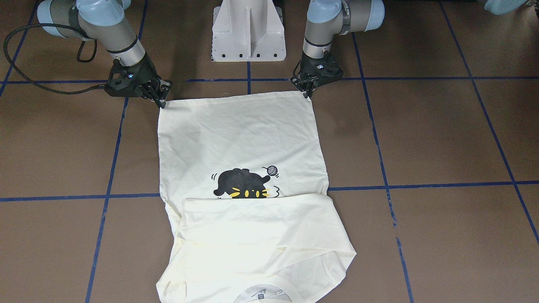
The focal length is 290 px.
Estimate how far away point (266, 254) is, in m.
0.76
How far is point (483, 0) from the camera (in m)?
0.77
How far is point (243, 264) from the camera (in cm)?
75.0
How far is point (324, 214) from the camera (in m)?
0.79
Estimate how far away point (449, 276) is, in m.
0.76
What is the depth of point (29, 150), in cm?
85.4
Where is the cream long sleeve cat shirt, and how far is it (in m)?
(253, 217), 0.798 m
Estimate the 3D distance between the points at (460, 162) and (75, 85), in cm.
126.7
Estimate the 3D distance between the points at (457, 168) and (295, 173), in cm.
50.4
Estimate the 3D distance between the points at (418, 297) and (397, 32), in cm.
93.0
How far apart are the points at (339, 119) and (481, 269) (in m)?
0.57
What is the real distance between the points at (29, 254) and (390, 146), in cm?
104.8
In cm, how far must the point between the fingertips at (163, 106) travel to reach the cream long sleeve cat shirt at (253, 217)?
42.3
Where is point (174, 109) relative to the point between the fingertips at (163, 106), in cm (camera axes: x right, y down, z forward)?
2.4, 0.5, 3.2
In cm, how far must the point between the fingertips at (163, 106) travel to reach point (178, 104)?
5.6
